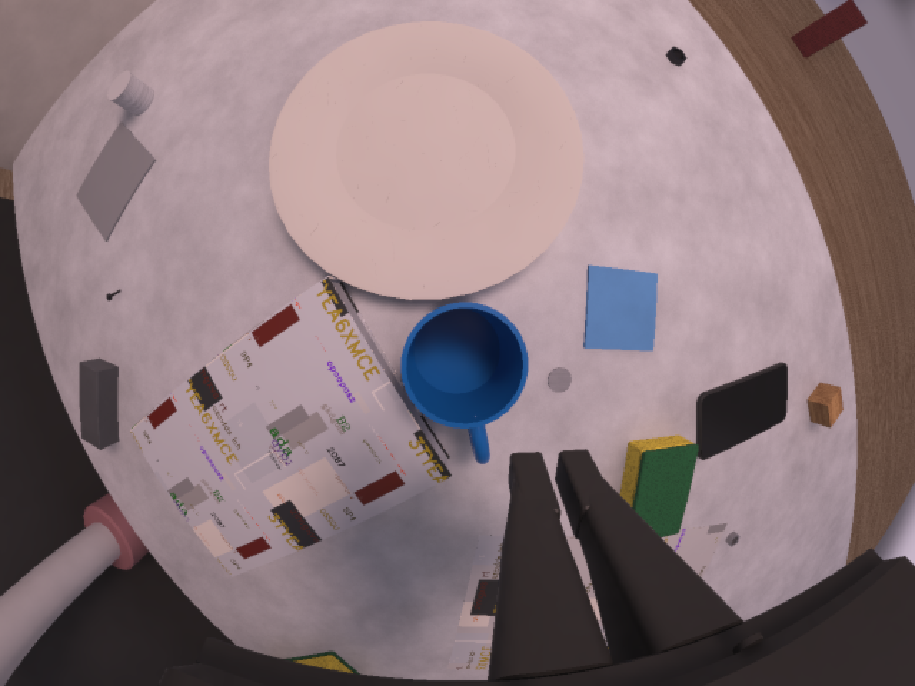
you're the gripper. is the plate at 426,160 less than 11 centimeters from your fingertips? No.
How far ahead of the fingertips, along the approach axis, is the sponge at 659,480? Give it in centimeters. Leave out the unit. 13.5
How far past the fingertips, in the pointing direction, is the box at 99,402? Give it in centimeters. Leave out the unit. 11.8
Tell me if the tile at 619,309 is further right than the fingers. Yes.
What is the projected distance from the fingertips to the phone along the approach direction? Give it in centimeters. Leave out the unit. 17.5
